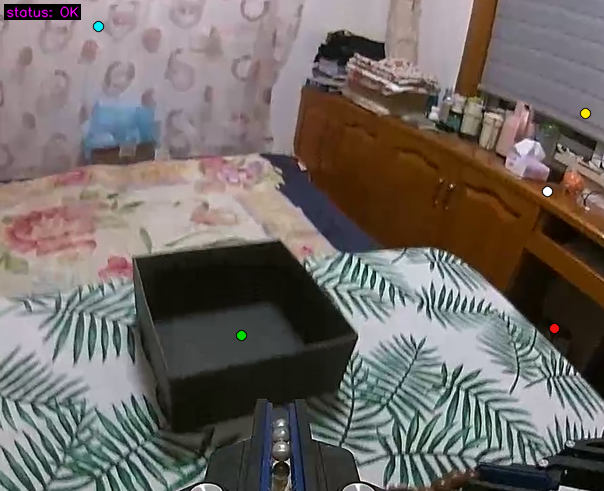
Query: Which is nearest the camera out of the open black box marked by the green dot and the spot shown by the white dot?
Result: the open black box marked by the green dot
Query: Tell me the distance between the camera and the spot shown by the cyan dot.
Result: That's 5.3 feet.
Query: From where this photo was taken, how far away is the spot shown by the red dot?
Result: That's 4.8 feet.
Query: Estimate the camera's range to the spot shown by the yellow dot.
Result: Its depth is about 4.5 feet.
